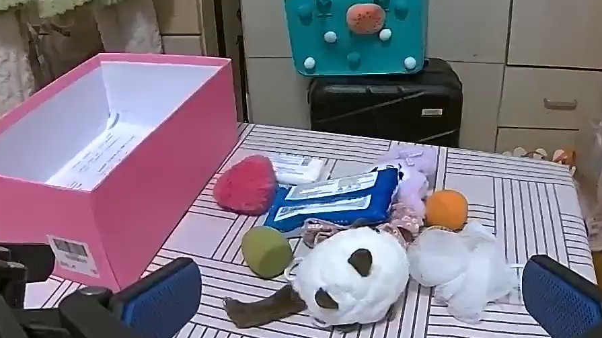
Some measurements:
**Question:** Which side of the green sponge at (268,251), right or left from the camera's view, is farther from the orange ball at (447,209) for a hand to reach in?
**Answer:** left

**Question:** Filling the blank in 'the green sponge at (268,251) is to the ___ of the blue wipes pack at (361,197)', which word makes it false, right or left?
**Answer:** right

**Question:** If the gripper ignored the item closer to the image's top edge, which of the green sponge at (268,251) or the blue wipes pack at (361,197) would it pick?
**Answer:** the green sponge

